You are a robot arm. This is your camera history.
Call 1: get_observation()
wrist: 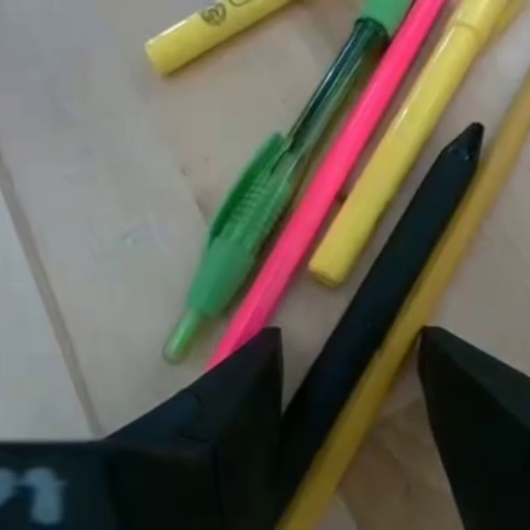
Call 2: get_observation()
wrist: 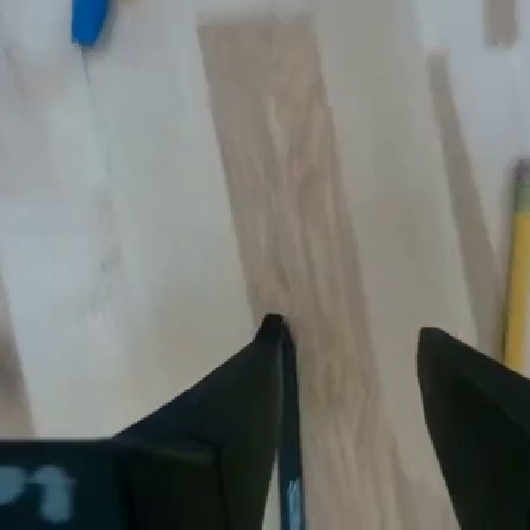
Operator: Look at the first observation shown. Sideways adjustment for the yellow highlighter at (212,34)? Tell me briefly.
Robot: Probably 33 millimetres left.
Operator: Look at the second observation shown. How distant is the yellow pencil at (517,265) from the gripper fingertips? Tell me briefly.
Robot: I estimate 122 millimetres.
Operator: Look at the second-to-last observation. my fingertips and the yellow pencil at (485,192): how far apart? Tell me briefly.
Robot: approx 45 millimetres
